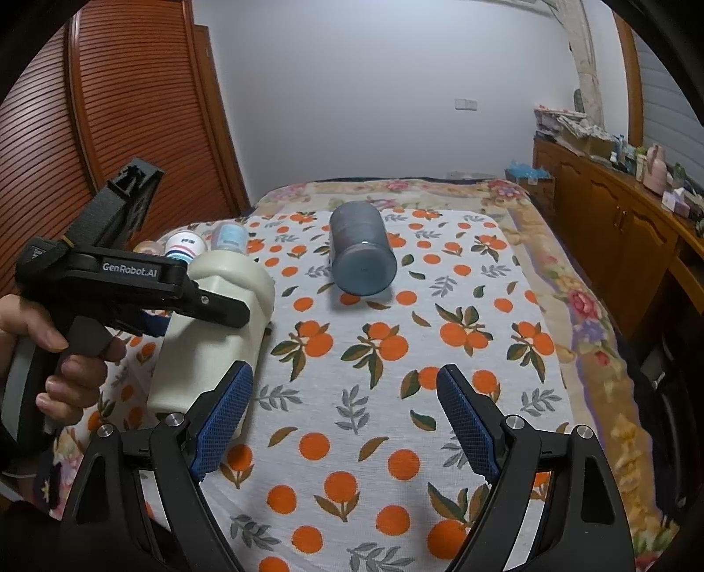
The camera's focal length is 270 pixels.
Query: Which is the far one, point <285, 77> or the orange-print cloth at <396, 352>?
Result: point <285, 77>
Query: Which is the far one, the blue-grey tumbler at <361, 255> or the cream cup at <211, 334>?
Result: blue-grey tumbler
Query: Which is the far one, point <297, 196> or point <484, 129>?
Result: point <484, 129>
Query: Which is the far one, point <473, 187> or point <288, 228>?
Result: point <473, 187>
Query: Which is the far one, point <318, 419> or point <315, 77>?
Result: point <315, 77>
